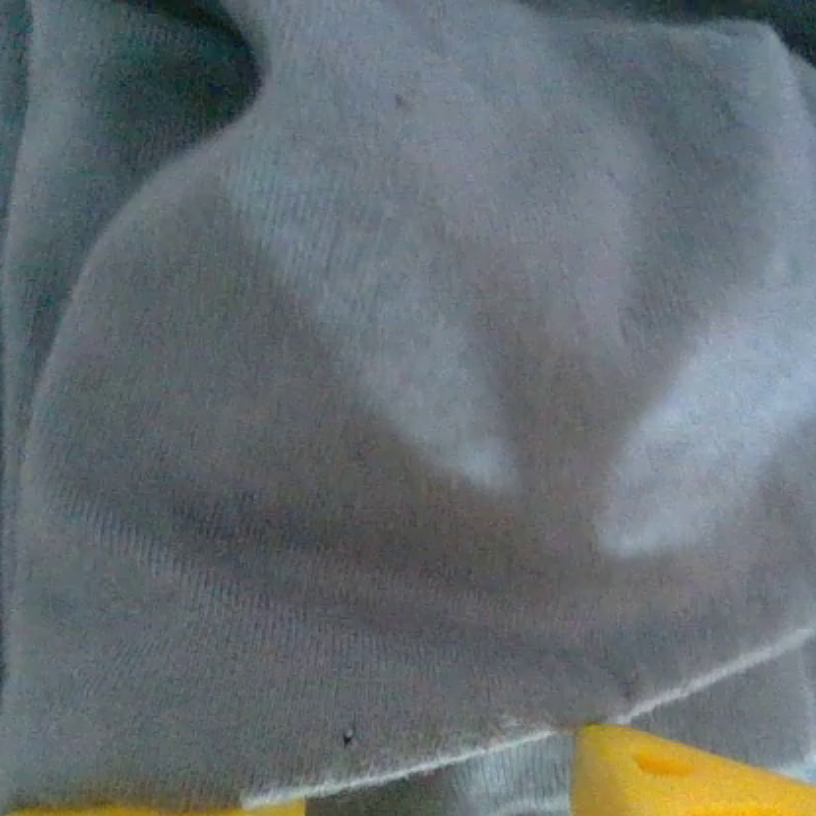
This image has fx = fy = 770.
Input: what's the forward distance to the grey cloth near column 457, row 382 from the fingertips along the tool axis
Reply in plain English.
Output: In the pointing direction, the distance still to close between the jaws and the grey cloth near column 457, row 382 is 0.8 centimetres.
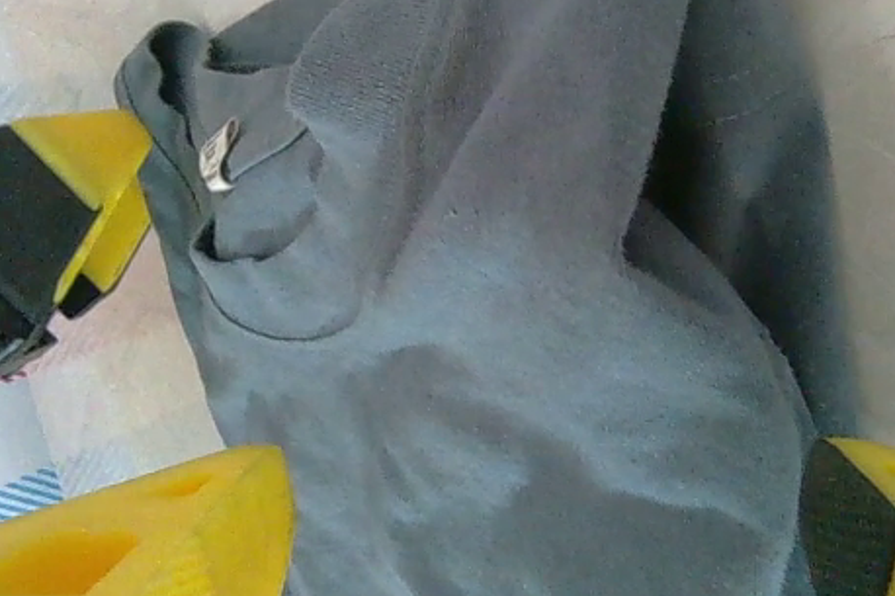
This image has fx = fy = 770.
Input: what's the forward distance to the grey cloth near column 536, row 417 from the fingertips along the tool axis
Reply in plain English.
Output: In the pointing direction, the distance still to close between the jaws and the grey cloth near column 536, row 417 is 5.2 centimetres.
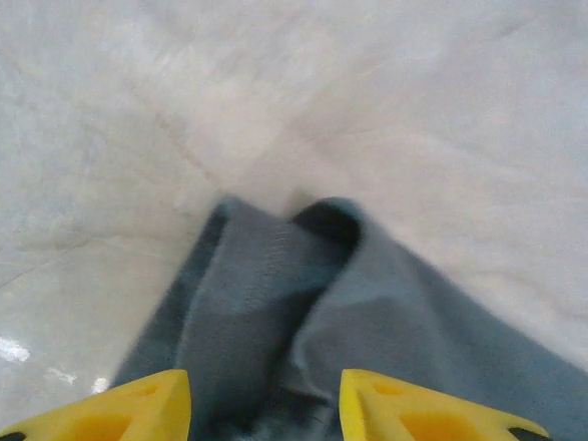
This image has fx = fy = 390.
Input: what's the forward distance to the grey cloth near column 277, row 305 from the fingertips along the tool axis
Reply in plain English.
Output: In the pointing direction, the distance still to close between the jaws and the grey cloth near column 277, row 305 is 4.4 centimetres.
